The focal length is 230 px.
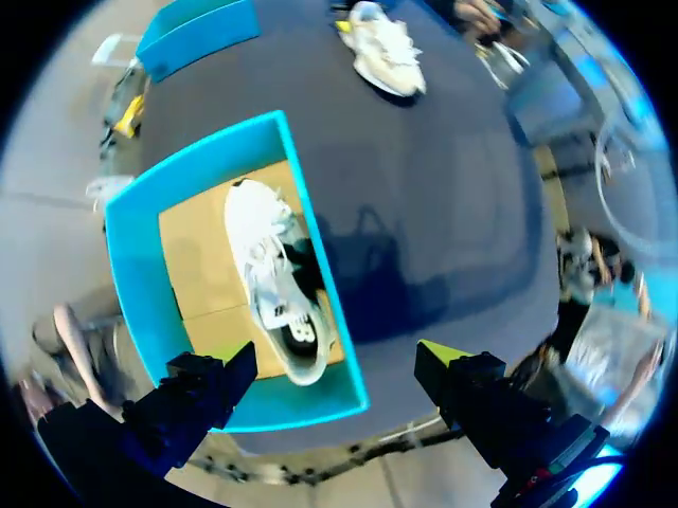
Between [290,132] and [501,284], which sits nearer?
[290,132]

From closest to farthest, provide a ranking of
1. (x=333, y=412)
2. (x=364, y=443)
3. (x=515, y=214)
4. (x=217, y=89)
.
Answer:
1. (x=333, y=412)
2. (x=217, y=89)
3. (x=515, y=214)
4. (x=364, y=443)

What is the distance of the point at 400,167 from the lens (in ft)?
1.204

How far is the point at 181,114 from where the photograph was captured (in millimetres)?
320

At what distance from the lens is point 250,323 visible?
1.149ft

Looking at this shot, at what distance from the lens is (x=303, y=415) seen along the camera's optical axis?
0.242 meters

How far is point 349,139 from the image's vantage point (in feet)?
1.169

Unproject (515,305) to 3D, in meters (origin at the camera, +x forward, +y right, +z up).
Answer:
(0.408, 0.432, -0.113)

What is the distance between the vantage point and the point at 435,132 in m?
0.371

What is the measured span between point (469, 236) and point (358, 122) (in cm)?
30.5

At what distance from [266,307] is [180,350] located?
0.229 meters

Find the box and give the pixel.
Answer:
(131, 287)

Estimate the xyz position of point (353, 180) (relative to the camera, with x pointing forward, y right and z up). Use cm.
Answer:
(36.0, 2.7, 13.2)

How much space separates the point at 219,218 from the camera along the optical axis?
338mm

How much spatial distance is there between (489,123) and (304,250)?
0.540 metres

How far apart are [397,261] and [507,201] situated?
1.053ft

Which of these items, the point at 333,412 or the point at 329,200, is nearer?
the point at 333,412

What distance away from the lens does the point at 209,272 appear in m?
0.340
